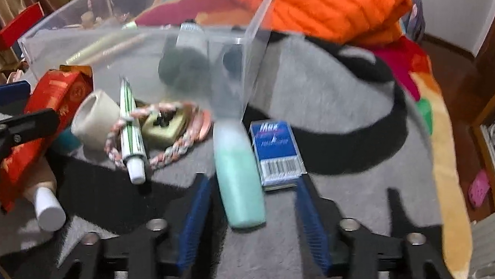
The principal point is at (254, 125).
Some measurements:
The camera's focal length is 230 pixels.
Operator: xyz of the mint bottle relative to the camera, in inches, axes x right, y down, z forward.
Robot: [-0.2, 1.2, 5.0]
